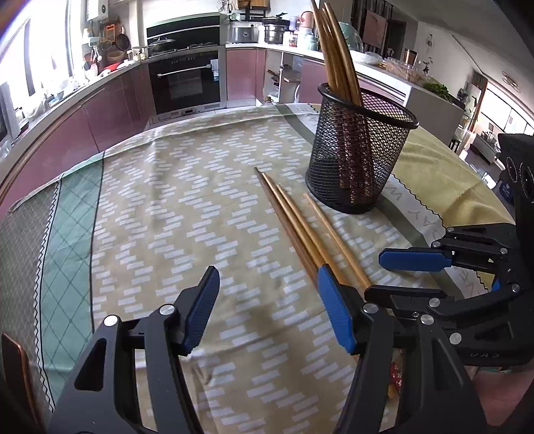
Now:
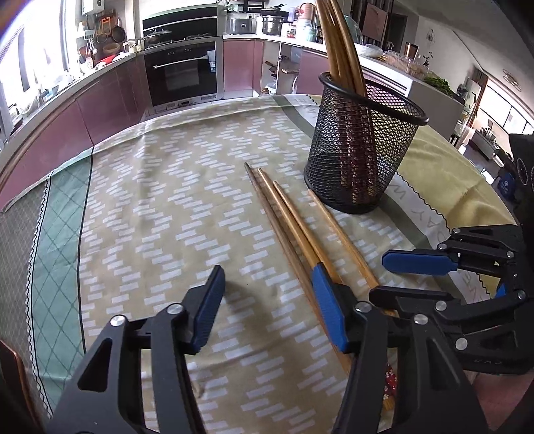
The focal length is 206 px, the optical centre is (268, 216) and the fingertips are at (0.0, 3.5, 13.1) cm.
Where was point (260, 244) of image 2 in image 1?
[265, 240]
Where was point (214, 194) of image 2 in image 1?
[222, 196]
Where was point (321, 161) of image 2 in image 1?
[320, 165]
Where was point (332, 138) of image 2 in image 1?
[331, 144]
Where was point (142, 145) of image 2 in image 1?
[153, 150]
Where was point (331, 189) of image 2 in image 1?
[330, 190]
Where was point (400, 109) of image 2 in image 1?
[394, 115]
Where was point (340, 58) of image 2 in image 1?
[337, 71]
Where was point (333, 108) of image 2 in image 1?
[332, 116]
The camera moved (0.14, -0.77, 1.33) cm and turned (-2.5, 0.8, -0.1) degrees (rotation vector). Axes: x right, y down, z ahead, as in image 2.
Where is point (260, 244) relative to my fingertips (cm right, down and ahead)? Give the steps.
Match in image 1: (265, 240)
Lens distortion: small
Corrected for the turn = (265, 240) rotated by (2.5, -0.8, 0.1) degrees = (262, 231)
Disparity in y = 231 - 244 = -13 px
Pixels from centre = 231 - 216 = 15 px
Depth = (focal length * move down - pixels from centre * move ahead) / disparity = (206 * (-0.77) - 15 * 1.33) / (-13) = (-158.62 - 19.95) / (-13) = -178.57 / (-13) = 13.7 cm
Right of the camera = (x - centre x) * depth / focal length = (260 - 268) * 13.7 / 206 = -0.5 cm
Down from the camera = (y - centre y) * depth / focal length = (244 - 216) * 13.7 / 206 = 1.9 cm
From the fingertips = (right, down, depth) - fingertips = (-0.5, 1.9, 13.7) - (0.0, 3.5, 13.1) = (-0.5, -1.6, 0.6) cm
Is that point where the fingertips would close? maybe
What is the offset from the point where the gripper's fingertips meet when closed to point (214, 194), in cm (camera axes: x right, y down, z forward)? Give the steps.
Match in image 1: (222, 196)
Lens distortion: small
Corrected for the turn = (222, 196) rotated by (2.5, -0.8, 0.1) degrees = (219, 187)
Disparity in y = 187 - 194 = -7 px, too small to triangulate
Depth by eye ≈ 16.8 cm
Right of the camera = (x - centre x) * depth / focal length = (214 - 268) * 16.8 / 206 = -4.4 cm
Down from the camera = (y - centre y) * depth / focal length = (194 - 216) * 16.8 / 206 = -1.8 cm
From the fingertips = (right, down, depth) - fingertips = (-4.4, -1.8, 16.8) - (0.0, 3.5, 13.1) = (-4.4, -5.3, 3.7) cm
Is that point where the fingertips would close? no
